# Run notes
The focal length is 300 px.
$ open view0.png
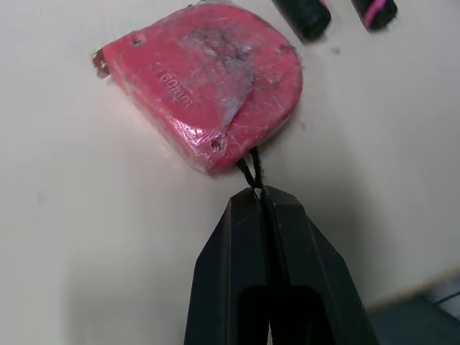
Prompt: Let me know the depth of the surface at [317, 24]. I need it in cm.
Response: around 12.7 cm

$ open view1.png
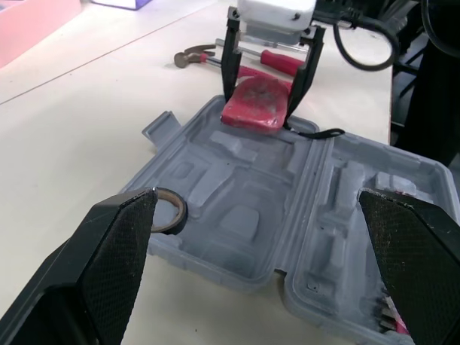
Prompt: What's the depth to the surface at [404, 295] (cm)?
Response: around 7.6 cm

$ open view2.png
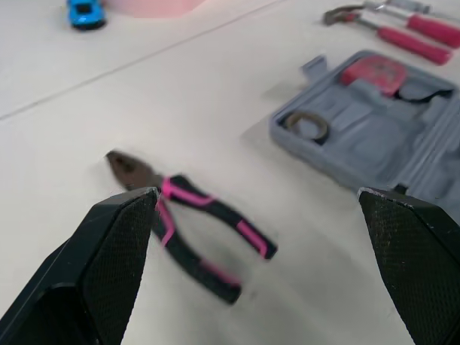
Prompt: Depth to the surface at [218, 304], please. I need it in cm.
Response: around 18.1 cm

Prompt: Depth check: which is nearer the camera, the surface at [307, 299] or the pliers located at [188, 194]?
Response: the surface at [307, 299]

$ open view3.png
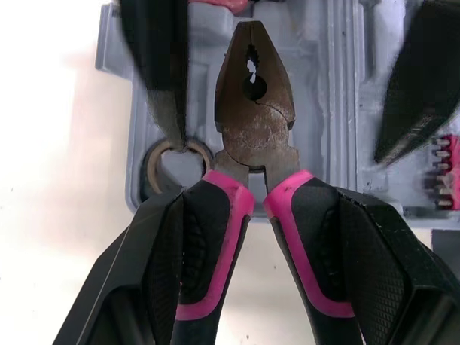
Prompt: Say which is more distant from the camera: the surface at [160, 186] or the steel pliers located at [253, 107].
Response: the surface at [160, 186]

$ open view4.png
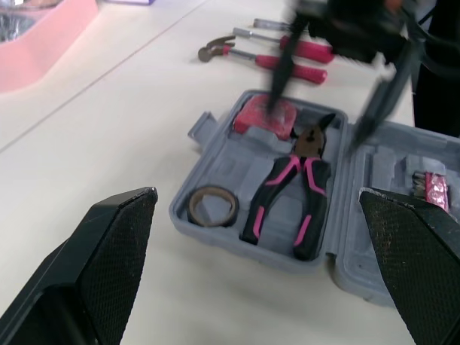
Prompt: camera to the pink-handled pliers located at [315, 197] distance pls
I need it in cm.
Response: around 24.3 cm

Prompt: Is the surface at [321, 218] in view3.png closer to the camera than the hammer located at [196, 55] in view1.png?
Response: yes

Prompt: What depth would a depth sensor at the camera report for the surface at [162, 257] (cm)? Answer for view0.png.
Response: around 9.2 cm

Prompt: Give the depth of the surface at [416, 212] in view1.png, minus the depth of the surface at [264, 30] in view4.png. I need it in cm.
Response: -43.9 cm

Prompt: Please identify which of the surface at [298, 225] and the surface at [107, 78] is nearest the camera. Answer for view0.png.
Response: the surface at [298, 225]

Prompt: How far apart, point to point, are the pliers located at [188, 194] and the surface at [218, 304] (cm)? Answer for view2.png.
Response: around 8.0 cm

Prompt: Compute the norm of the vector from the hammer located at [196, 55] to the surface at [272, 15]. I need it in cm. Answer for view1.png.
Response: around 26.0 cm

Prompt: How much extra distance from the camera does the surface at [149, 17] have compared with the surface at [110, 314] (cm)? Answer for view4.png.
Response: around 46.5 cm

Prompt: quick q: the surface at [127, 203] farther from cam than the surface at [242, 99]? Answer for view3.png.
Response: yes

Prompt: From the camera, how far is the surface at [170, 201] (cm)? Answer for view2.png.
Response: around 22.4 cm

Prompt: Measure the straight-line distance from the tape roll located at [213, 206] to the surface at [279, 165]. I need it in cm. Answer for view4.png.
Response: around 7.3 cm

